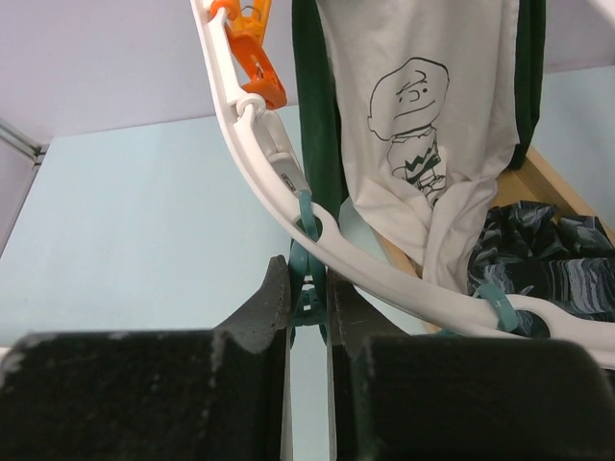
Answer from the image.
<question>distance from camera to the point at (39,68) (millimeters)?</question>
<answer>From where the picture was taken, the point at (39,68) is about 628 mm away.</answer>
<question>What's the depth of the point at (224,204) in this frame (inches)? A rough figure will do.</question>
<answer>The point at (224,204) is at a depth of 26 in.</answer>
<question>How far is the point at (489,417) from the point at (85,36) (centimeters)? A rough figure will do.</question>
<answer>From the point at (489,417) to the point at (85,36) it is 71 cm.</answer>
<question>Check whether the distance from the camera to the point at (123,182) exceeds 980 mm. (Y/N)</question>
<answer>N</answer>
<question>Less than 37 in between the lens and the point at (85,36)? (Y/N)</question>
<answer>Y</answer>
